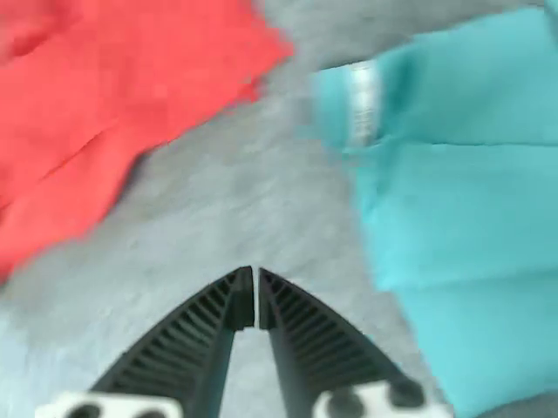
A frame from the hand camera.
Prompt: Could you tell me how far apart the red shirt near (112,96) and the spot at pixel (81,299) really are?
Response: 147 mm

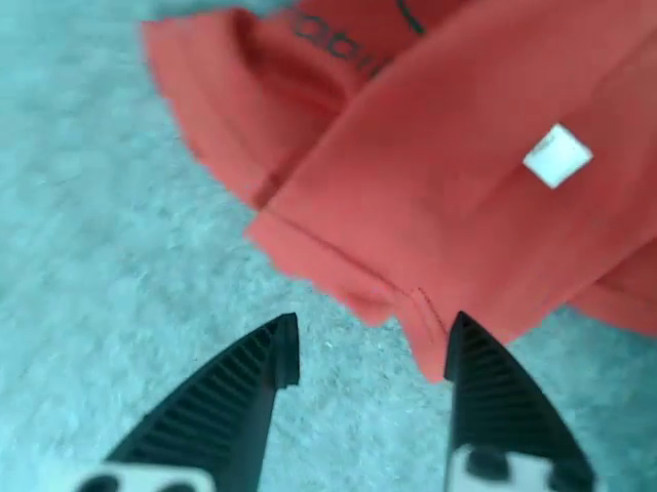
Prompt: Could you tell me how far apart the table near (93,257) and the spot at pixel (33,138) really are?
Response: 66 mm

